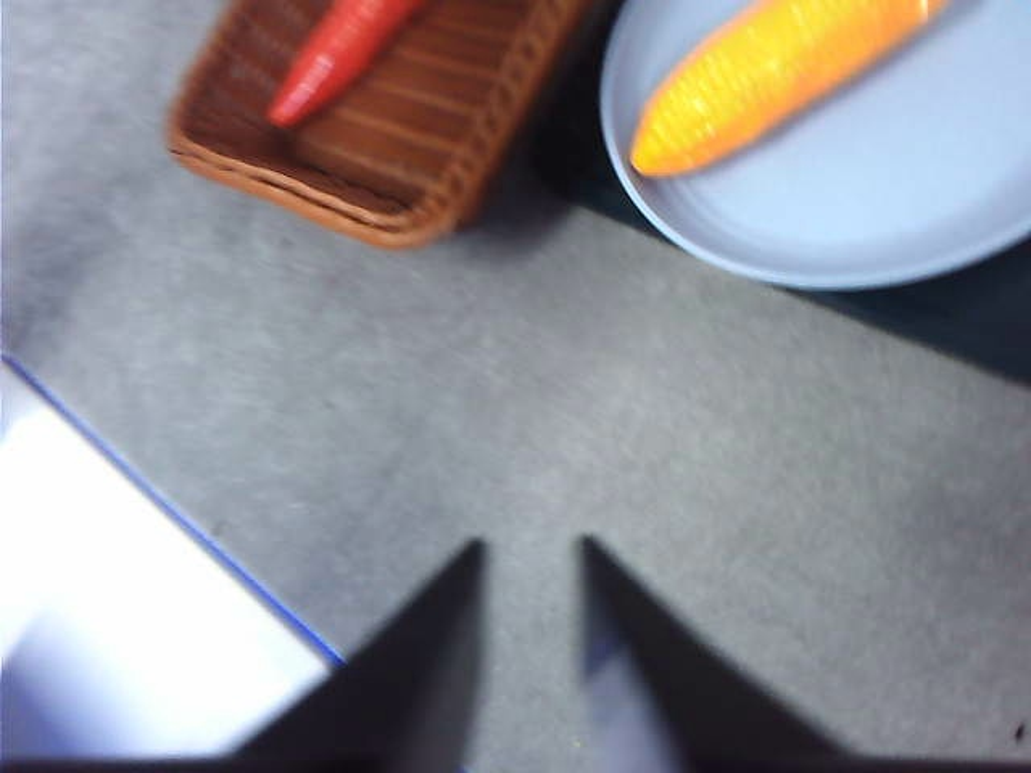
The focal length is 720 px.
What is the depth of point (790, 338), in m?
0.288
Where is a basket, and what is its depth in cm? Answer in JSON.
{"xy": [405, 153], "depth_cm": 36.7}
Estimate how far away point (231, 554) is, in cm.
36.3
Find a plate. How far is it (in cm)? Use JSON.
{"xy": [870, 194], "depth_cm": 28.3}
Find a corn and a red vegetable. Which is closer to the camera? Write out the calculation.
Corn: at (774, 73), depth: about 27.3 cm
Red vegetable: at (331, 66), depth: about 37.3 cm
Comparison: 27.3 < 37.3
Answer: corn
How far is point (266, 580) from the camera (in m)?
0.351
